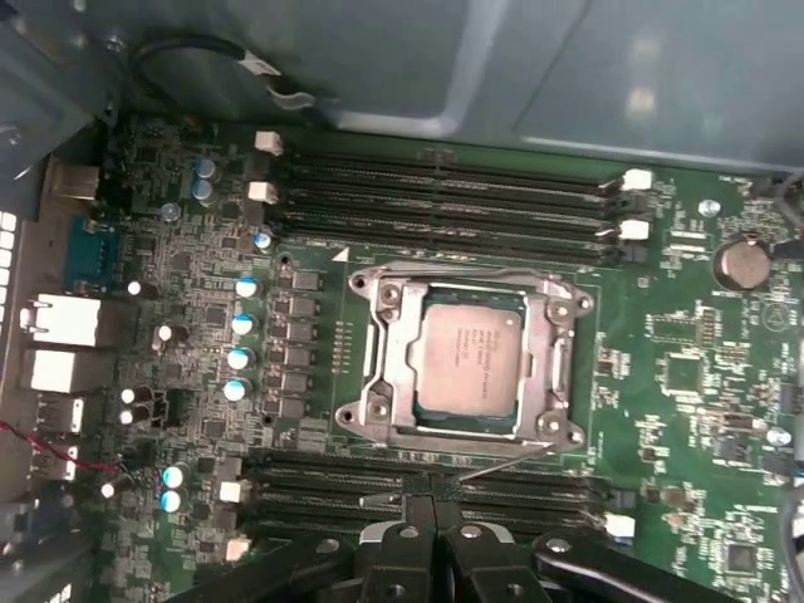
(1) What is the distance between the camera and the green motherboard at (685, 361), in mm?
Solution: Depth: 214 mm.
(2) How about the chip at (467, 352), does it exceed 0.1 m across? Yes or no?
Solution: no
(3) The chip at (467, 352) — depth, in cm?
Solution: Close to 20 cm.
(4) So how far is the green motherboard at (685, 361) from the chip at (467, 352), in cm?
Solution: Roughly 10 cm in a straight line.
